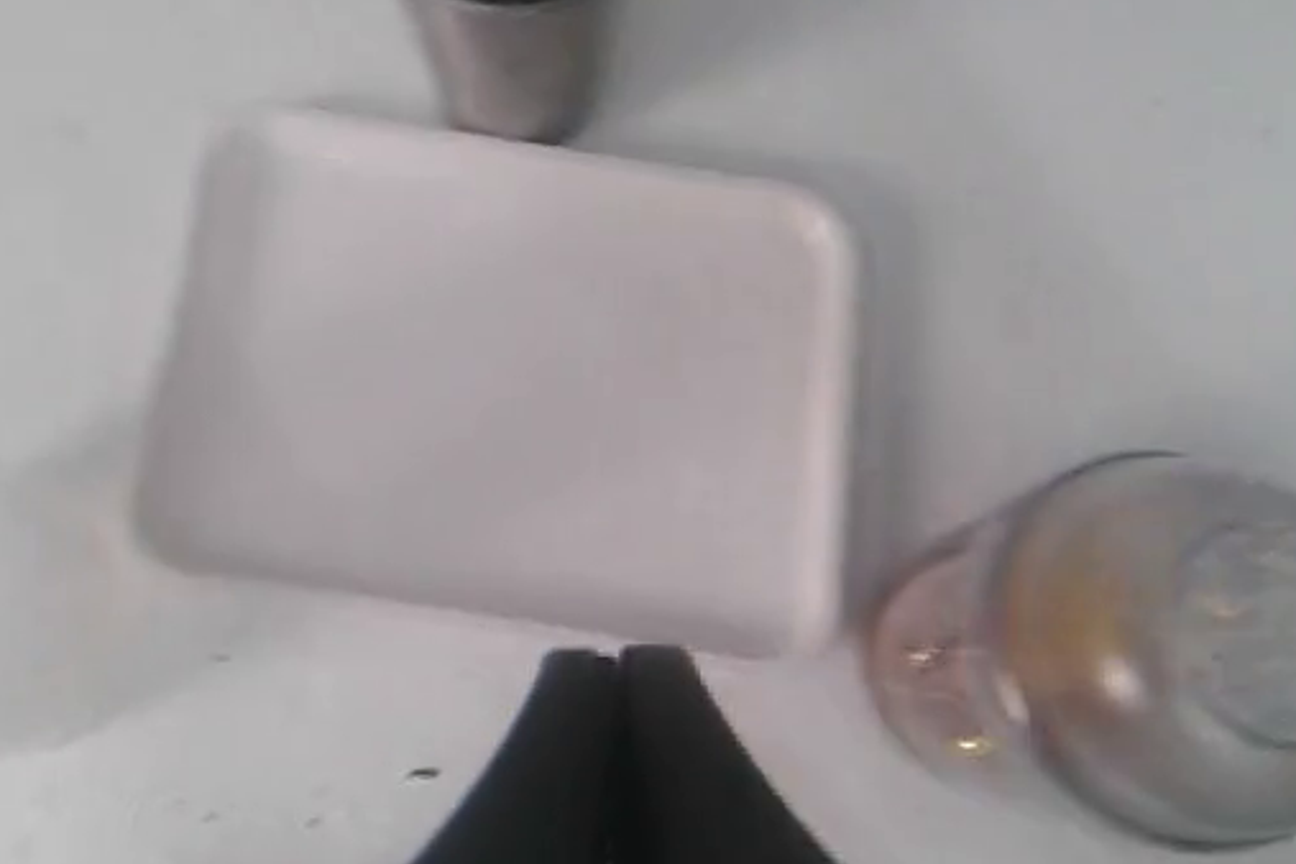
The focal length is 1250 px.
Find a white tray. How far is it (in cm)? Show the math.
Location: (499, 377)
Opposite edges: (179, 329), (843, 433)
Apparent size = √((843 − 179)² + (433 − 329)²) = 672 px
Actual size ≈ 23.9 cm
Depth = focal length × actual size ÷ apparent size = 1250 × 23.9 ÷ 672 = 44.5 cm
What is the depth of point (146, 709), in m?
0.415
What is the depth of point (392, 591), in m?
0.427
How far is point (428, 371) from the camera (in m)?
0.451
